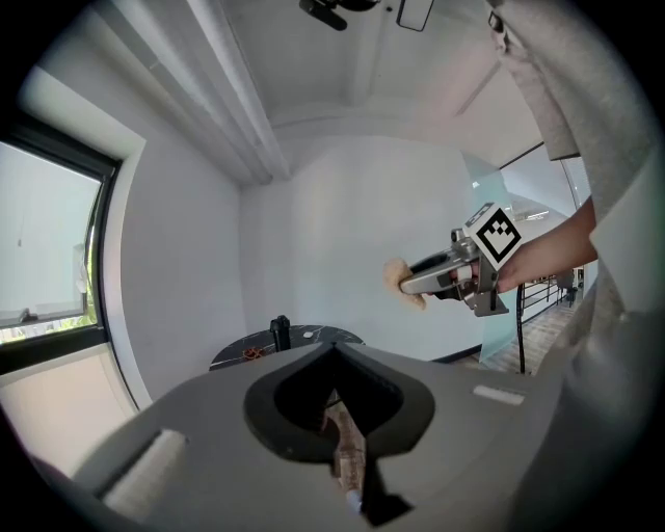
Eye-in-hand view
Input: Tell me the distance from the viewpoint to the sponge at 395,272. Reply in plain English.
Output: About 0.25 meters from the camera.
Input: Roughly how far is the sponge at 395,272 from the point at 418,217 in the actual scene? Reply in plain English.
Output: 1.38 meters
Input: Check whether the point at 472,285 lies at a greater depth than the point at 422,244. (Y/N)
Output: N.
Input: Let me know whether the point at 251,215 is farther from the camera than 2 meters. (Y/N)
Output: N.
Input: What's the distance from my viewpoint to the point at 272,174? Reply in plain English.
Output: Maybe 1.32 meters.
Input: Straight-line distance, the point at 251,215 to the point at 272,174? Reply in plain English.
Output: Approximately 0.45 meters.
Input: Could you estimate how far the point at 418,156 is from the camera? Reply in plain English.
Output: Depth: 1.38 meters.
